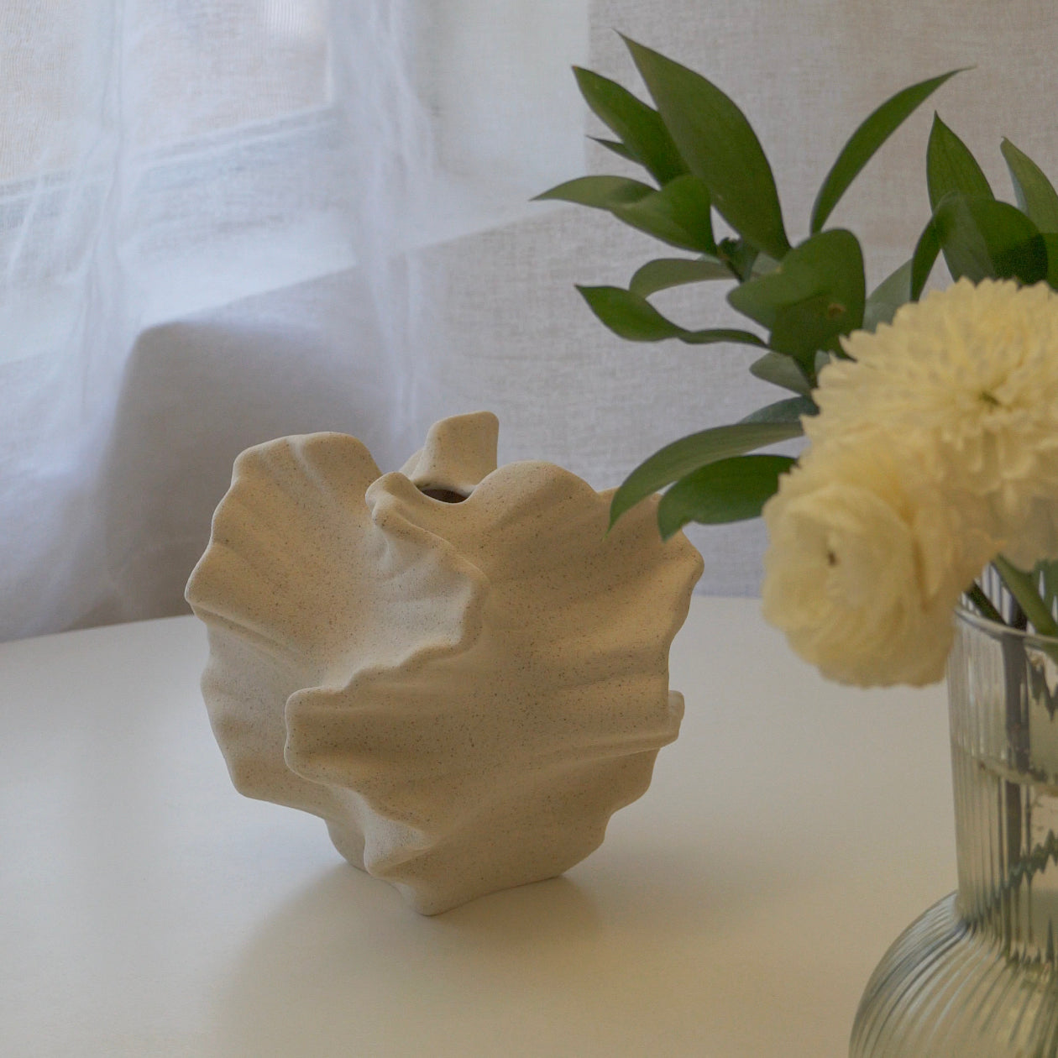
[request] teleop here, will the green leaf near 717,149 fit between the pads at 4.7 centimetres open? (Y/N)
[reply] Y.
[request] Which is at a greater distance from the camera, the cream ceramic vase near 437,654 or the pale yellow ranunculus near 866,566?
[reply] cream ceramic vase
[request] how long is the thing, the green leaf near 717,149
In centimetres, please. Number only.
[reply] 8.8
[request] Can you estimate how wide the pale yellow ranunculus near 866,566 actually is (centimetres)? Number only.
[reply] 6.7
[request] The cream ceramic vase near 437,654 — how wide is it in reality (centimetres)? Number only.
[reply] 19.3
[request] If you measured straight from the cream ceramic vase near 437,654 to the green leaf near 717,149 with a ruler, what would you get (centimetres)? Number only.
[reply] 26.4
